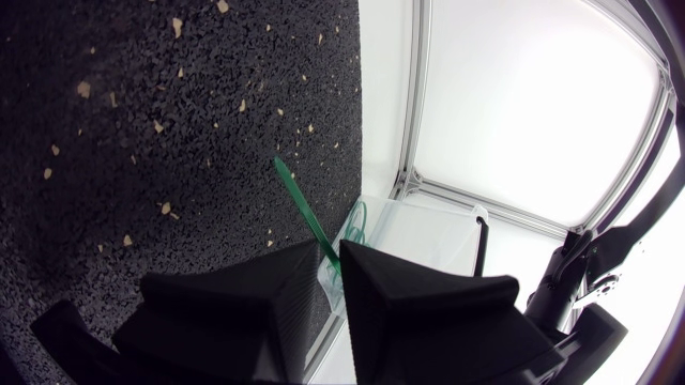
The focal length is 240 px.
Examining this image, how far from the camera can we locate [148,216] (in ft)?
0.24

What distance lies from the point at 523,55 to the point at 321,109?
0.54m

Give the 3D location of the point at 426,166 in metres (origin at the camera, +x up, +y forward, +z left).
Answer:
(0.045, 0.742, -0.302)

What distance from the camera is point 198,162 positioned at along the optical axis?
92 millimetres

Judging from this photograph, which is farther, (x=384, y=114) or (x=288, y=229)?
(x=384, y=114)

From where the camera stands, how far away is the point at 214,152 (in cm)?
9.9

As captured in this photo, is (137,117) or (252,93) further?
(252,93)

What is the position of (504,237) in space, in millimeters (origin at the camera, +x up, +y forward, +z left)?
(-187, 629, -558)

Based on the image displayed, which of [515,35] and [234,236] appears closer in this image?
[234,236]

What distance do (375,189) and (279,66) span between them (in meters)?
0.41

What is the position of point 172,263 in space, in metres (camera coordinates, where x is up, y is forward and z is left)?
(-0.038, 0.089, 0.073)

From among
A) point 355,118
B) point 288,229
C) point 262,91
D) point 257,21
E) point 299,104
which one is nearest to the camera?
point 257,21

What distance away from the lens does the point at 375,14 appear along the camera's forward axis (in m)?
0.23

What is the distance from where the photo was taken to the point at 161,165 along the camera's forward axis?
75mm

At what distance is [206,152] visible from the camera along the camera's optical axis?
9.4cm

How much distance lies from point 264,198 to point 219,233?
1.49 inches

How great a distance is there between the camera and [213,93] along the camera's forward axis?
0.287 feet

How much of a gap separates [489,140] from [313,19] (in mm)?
630

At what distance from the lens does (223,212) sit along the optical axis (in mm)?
114

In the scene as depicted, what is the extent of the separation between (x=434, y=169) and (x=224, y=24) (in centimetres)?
75.5

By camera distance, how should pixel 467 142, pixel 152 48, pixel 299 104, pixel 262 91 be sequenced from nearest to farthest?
pixel 152 48, pixel 262 91, pixel 299 104, pixel 467 142

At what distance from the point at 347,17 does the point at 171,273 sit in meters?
0.21

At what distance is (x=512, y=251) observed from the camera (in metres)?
0.59
